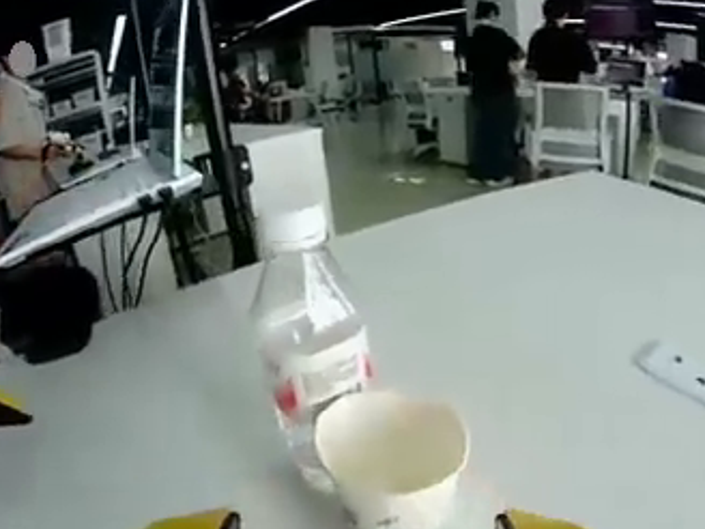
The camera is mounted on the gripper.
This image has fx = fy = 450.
From the spot at x=357, y=196, how far is the cup near x=392, y=465? A rough figure will do.
Answer:
329 cm
So how much further back is the spot at x=26, y=396 than the spot at x=454, y=456, then? A rough figure will do.
Answer:
20 cm
Looking at this photo, is the cup near x=392, y=465 farther from the camera than the spot at x=383, y=153?
Answer:
no
For this image, determine the depth of the spot at x=686, y=396. A rough figure will do.
Answer:
28 cm
Any idea how far the spot at x=454, y=456 is from the spot at x=643, y=5? A rough figure will do.
Answer:
363 cm
What's the distance to the spot at x=357, y=196 from the camera position? A rough figure will do.
Answer:
342 cm
Can you tell how far the spot at x=211, y=403 is from the camera? A rough figure will do.
Answer:
35 cm
Compute the depth of the spot at x=643, y=5 in camera coordinates. A rough figure will do.
Answer:
239 cm
